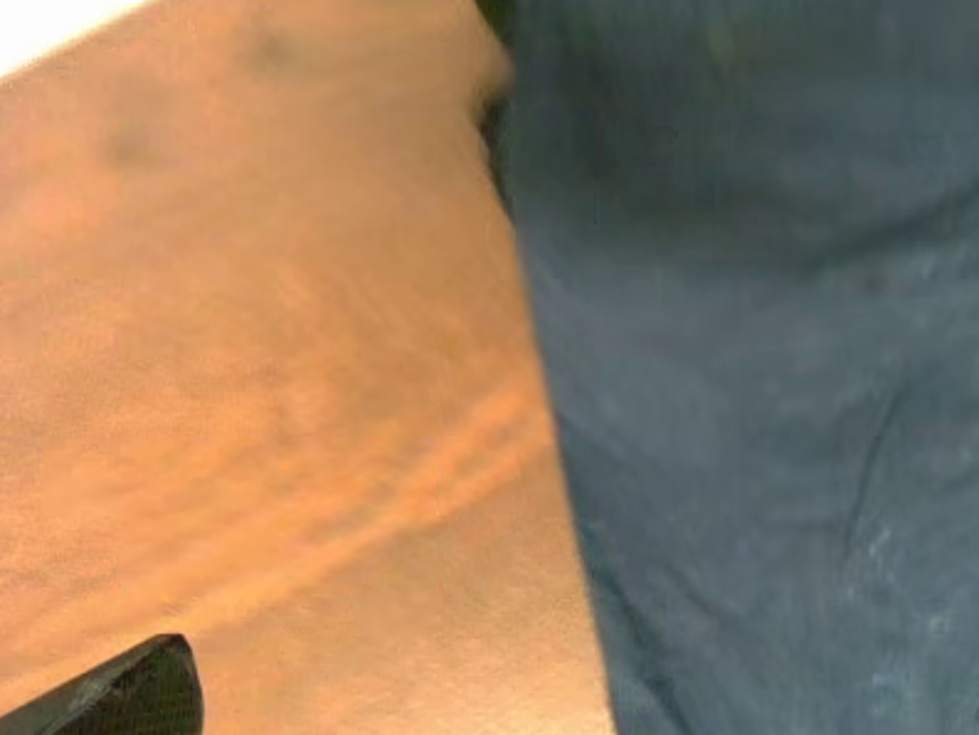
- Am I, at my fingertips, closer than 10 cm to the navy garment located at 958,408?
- Nope.
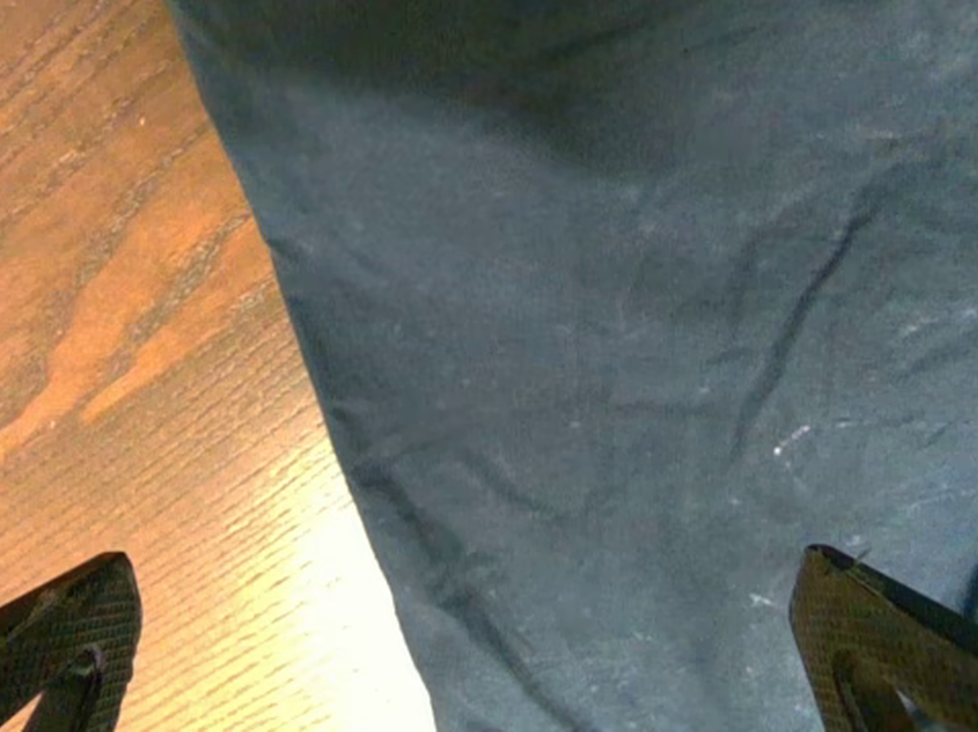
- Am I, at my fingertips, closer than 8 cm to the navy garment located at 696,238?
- Nope.
